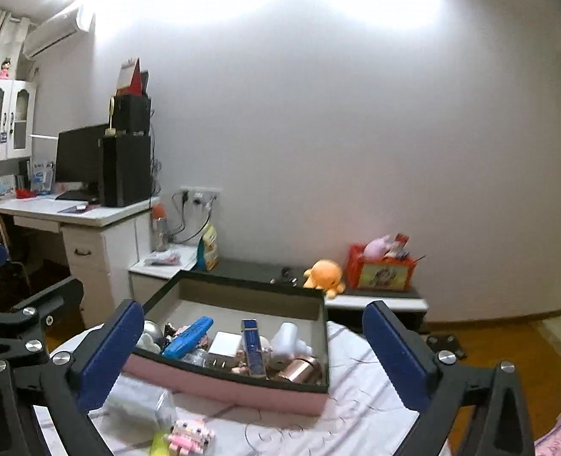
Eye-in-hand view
Q1. Along the viewing direction, how far away is point (458, 331)? No need to be exact. Reply in plain English.
A1. The camera is 142 cm from point (458, 331).

Q2. Along the viewing direction, how far away is point (360, 219)? No need to be exact. Reply in plain English.
A2. The camera is 135 cm from point (360, 219).

Q3. Along the viewing direction, how far away is point (462, 119)? No need to be exact. Reply in plain English.
A3. The camera is 115 cm from point (462, 119).

Q4. Along the viewing direction, how far away is point (388, 409)? No need to be exact. Reply in plain English.
A4. The camera is 25 cm from point (388, 409).

Q5. Along the viewing direction, how far away is point (372, 153)? No need to be exact. Reply in plain English.
A5. The camera is 126 cm from point (372, 153).

Q6. Along the viewing direction, how far away is point (455, 237)? No need to be exact. Reply in plain English.
A6. The camera is 133 cm from point (455, 237).

